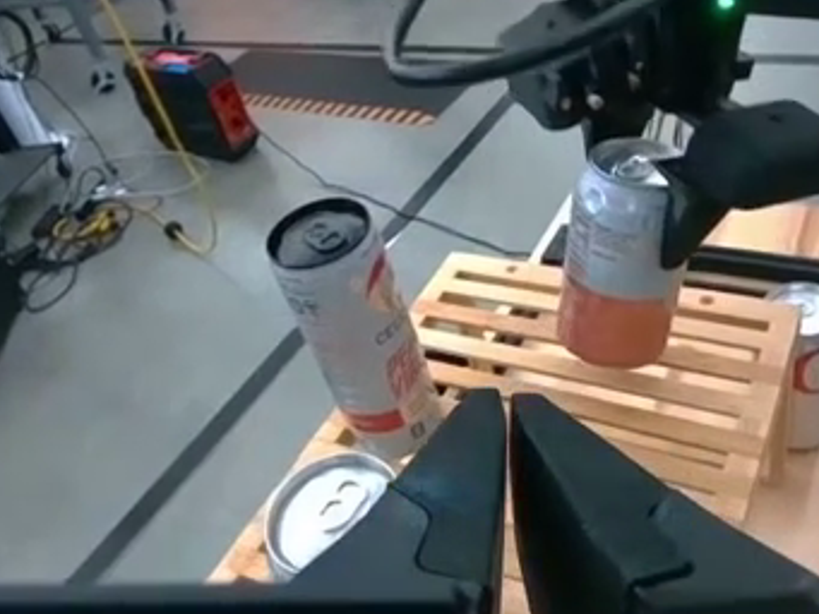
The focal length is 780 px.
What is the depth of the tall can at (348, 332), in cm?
40.2
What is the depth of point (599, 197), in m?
0.40
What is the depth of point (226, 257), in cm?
259.8
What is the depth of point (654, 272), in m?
0.40
